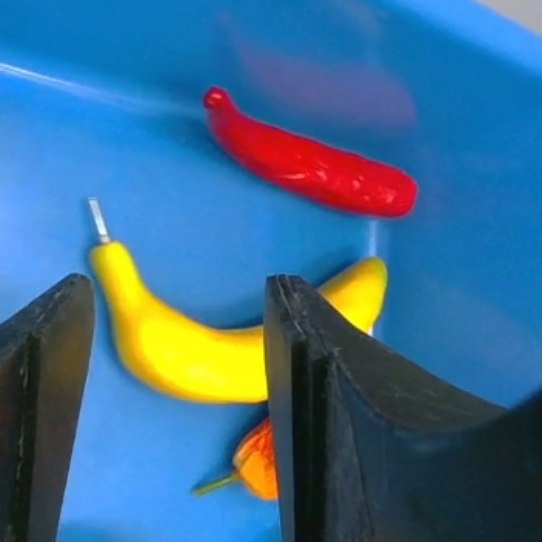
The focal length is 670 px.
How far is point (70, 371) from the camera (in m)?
0.130
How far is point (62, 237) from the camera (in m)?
0.273
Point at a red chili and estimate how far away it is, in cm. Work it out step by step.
Position in the image: (333, 176)
Opposite edges: (290, 189), (313, 140)
Size in the image = √((313 − 290)² + (189 − 140)²) = 54 px
Real size ≈ 2.6 cm
Depth = focal length × real size / size in the image = 670 × 2.6 / 54 = 32.3 cm
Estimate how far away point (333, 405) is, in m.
0.081
